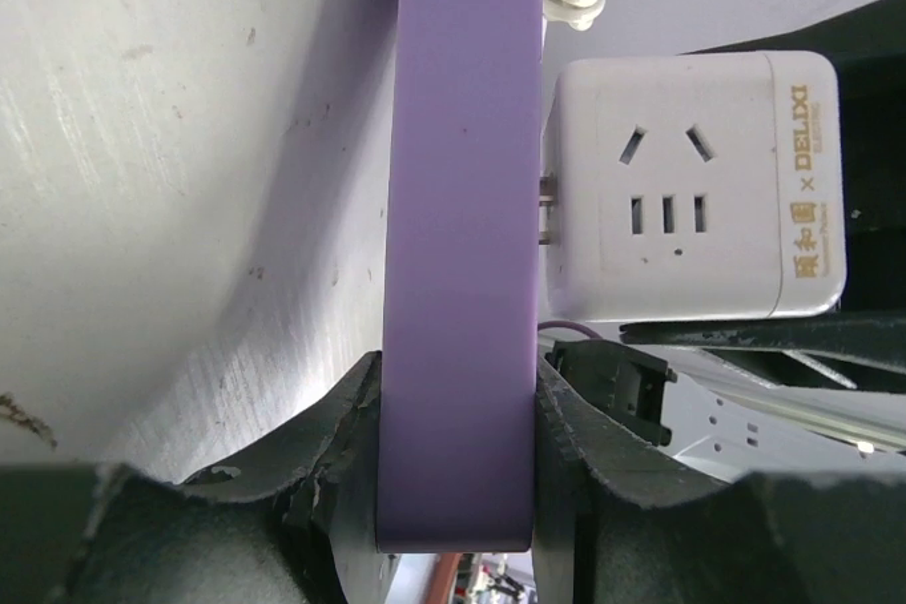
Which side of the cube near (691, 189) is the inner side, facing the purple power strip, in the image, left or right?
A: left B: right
A
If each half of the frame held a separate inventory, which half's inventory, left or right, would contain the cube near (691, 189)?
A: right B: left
A
